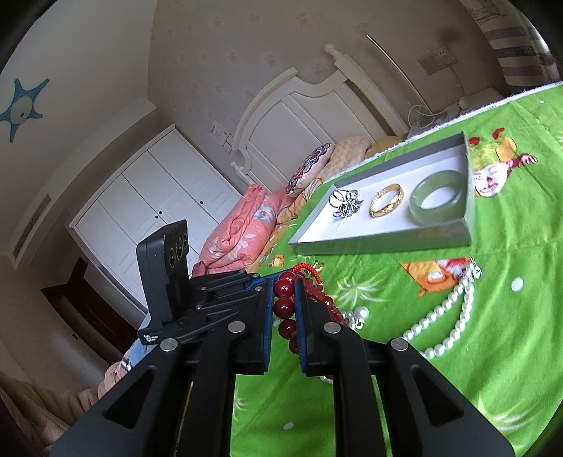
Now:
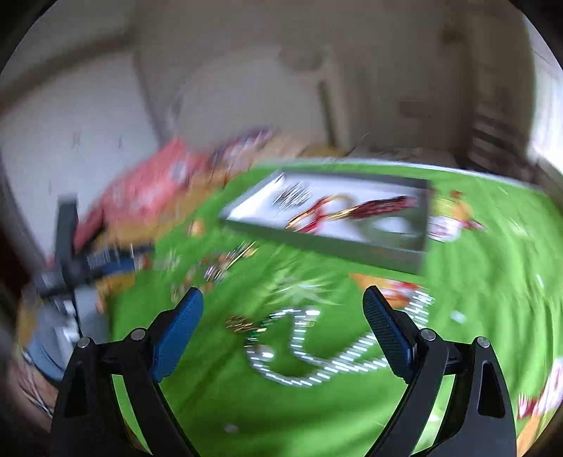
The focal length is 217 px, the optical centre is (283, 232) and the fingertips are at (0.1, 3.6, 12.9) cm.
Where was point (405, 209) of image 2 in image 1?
[446, 176]
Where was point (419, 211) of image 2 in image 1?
[460, 172]
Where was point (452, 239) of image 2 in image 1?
[500, 188]
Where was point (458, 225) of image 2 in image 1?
[507, 168]
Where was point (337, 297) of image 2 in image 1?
[387, 292]
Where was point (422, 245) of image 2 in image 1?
[464, 210]
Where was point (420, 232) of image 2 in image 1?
[460, 196]
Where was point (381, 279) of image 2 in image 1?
[431, 262]
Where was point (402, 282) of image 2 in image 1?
[451, 259]
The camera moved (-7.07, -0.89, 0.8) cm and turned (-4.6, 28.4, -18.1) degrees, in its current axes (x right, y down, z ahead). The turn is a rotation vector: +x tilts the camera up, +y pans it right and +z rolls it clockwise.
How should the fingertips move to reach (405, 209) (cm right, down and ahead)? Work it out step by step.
Same point in image 1: (446, 176)
Lens distortion: too large to triangulate
Estimated depth: about 25.1 cm
Right of the camera: about 16.0 cm
Down from the camera: about -3.0 cm
Offset = (right, down, depth) - fingertips = (16.0, -3.0, 25.1) - (0.1, 3.6, 12.9) = (15.9, -6.6, 12.2) cm
Between the fingers? no
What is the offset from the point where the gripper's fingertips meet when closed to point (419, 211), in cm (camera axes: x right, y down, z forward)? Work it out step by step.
Same point in image 1: (460, 172)
Lens distortion: too large to triangulate
Estimated depth: about 23.8 cm
Right of the camera: about 17.4 cm
Down from the camera: about -2.7 cm
Offset = (right, down, depth) - fingertips = (17.4, -2.7, 23.8) - (0.1, 3.6, 12.9) = (17.3, -6.3, 10.9) cm
Between the fingers? no
